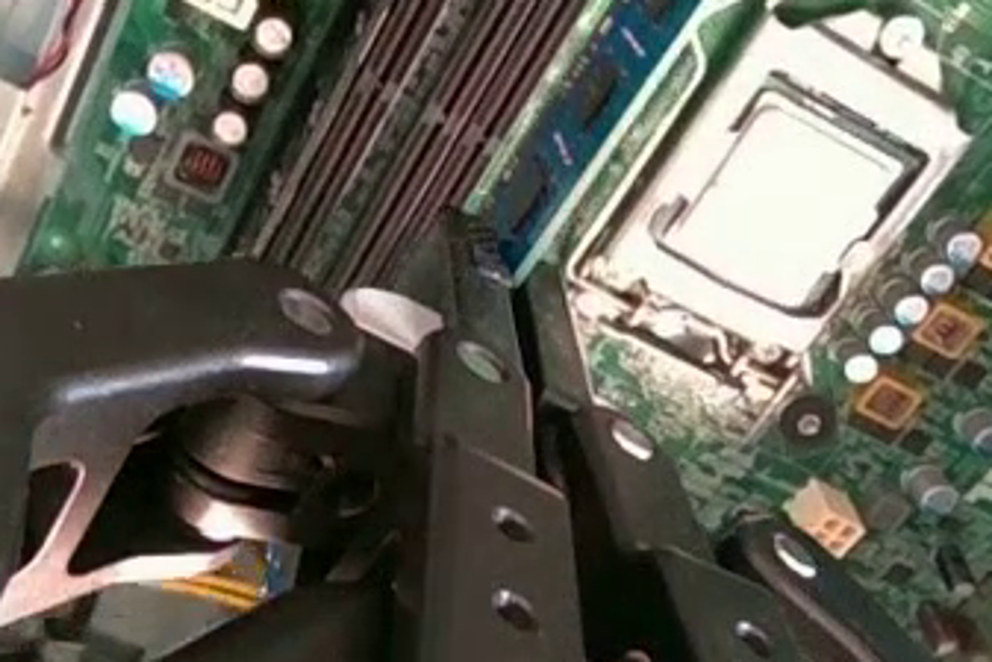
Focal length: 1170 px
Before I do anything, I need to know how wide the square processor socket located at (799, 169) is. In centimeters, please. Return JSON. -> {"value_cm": 5.6}
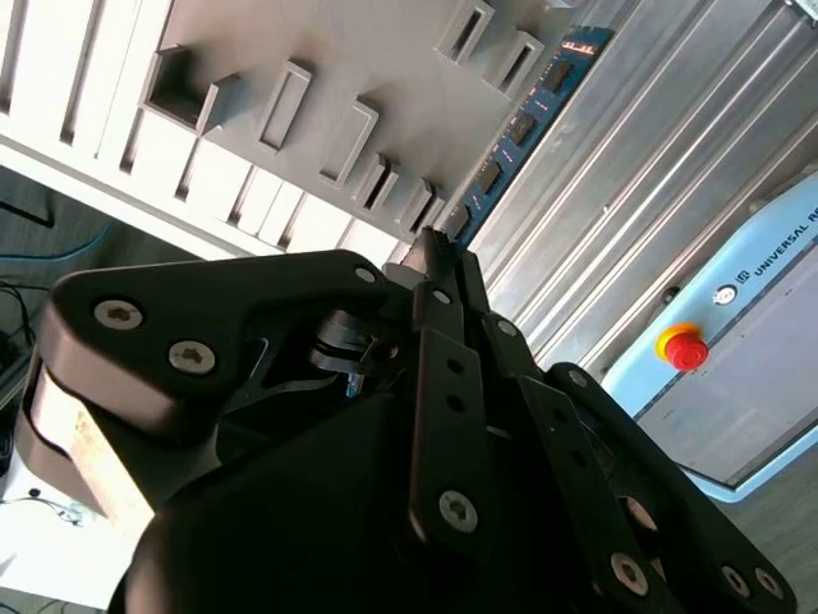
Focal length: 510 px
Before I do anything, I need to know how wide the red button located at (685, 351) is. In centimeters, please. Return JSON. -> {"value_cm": 3.0}
